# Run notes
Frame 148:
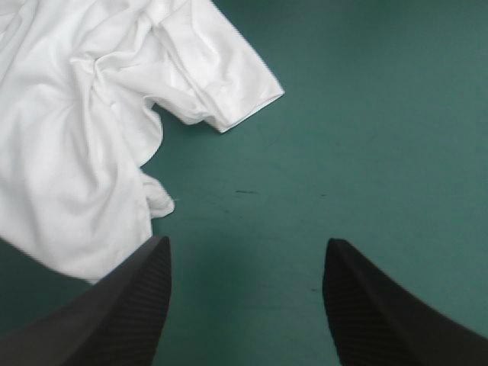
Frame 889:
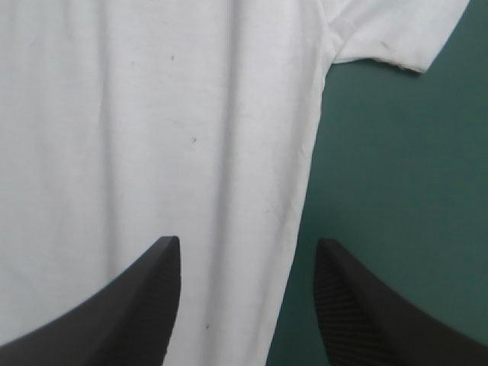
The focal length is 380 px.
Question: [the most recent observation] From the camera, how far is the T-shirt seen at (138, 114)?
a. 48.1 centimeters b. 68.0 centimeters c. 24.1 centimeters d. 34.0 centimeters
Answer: c. 24.1 centimeters

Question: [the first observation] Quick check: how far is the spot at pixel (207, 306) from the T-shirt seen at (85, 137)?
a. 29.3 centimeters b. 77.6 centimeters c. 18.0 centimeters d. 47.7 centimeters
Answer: c. 18.0 centimeters

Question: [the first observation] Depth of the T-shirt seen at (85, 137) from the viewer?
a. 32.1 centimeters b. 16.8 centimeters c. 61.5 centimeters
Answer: a. 32.1 centimeters

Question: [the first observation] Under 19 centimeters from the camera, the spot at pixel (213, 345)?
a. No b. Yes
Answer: a. No

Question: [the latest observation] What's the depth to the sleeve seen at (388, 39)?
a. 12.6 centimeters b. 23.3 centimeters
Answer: b. 23.3 centimeters

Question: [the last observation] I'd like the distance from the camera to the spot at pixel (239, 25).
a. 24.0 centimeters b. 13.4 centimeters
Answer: a. 24.0 centimeters

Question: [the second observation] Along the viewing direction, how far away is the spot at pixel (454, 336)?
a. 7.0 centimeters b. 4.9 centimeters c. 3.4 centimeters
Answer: a. 7.0 centimeters

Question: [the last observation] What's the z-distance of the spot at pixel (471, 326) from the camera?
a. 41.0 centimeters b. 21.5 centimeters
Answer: b. 21.5 centimeters

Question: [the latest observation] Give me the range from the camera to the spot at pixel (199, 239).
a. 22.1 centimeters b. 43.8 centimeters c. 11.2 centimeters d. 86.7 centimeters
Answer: a. 22.1 centimeters

